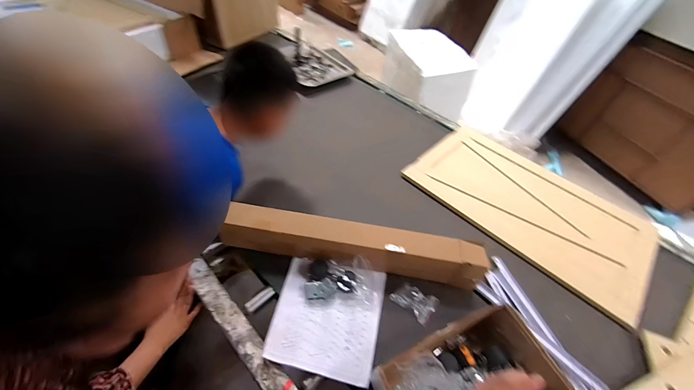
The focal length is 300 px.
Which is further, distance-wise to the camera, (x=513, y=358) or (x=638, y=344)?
(x=638, y=344)

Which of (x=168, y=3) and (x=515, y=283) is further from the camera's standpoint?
(x=168, y=3)

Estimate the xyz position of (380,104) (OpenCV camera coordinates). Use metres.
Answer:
(0.151, -0.404, 1.316)

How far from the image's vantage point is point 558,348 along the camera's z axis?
610 mm

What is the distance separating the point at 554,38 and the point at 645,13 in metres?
0.443

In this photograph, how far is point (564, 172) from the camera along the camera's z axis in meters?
2.172

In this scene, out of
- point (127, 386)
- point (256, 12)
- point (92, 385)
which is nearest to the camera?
point (92, 385)

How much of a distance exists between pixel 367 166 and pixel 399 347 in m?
0.984

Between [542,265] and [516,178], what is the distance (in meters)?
0.305

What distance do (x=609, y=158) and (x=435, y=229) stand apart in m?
1.641

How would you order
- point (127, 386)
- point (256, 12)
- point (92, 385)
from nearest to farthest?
point (92, 385) < point (127, 386) < point (256, 12)

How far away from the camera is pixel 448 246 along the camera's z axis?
0.664 metres

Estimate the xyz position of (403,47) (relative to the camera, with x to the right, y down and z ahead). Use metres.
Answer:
(0.392, -1.028, 2.059)

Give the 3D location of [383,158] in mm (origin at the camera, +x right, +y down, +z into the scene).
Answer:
(179, -181, 1444)

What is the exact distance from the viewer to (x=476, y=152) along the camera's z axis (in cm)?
100.7

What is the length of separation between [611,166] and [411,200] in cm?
174.2

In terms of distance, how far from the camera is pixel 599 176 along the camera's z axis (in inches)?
82.11

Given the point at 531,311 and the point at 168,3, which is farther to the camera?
the point at 168,3

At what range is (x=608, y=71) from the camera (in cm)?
188.1

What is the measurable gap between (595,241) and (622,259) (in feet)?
0.238

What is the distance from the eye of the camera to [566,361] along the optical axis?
591mm

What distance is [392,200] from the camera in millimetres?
1516

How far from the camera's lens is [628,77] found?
5.867ft
